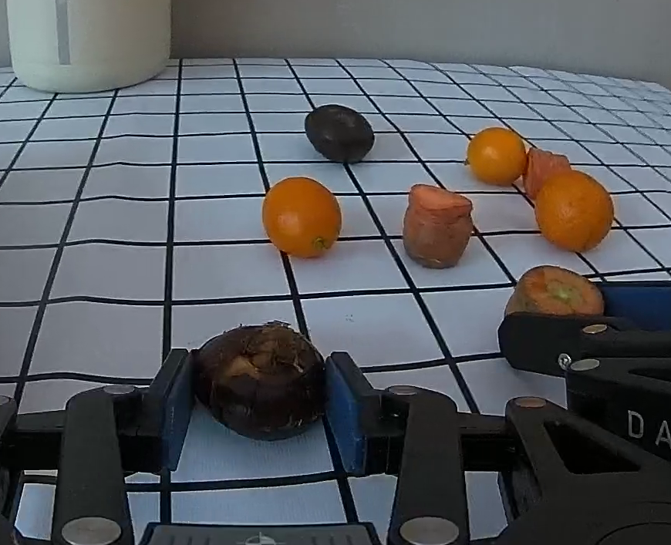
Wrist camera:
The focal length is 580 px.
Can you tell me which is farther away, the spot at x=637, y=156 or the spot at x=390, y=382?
The farther one is the spot at x=637, y=156.
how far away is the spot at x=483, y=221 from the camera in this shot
Its depth is about 0.280 meters.
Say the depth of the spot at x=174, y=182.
It's roughly 0.282 meters from the lens.
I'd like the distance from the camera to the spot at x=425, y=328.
Maybe 0.209 meters.
